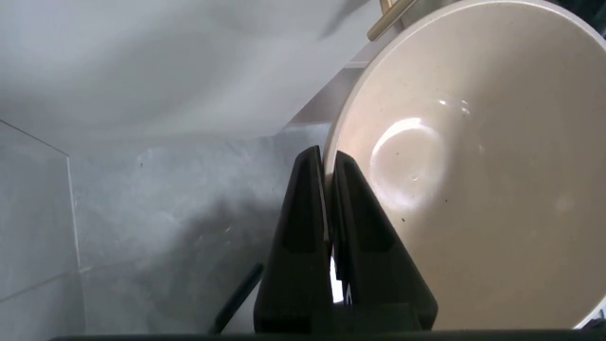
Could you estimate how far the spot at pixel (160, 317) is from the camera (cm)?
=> 68.1 centimetres.
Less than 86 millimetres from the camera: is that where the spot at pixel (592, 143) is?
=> No.
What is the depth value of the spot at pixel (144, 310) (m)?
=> 0.670 metres.
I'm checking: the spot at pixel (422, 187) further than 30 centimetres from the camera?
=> No.
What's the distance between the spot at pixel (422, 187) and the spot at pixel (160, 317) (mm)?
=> 711 millimetres.
